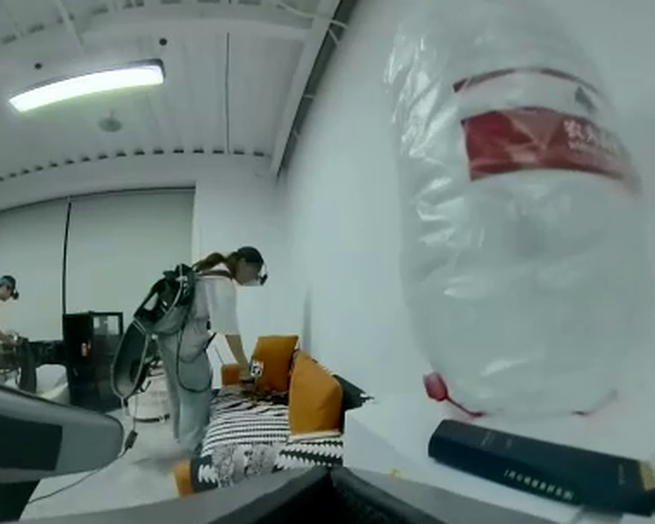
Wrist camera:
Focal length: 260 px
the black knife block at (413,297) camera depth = not in view
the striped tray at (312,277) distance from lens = not in this picture
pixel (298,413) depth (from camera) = 1.014 metres
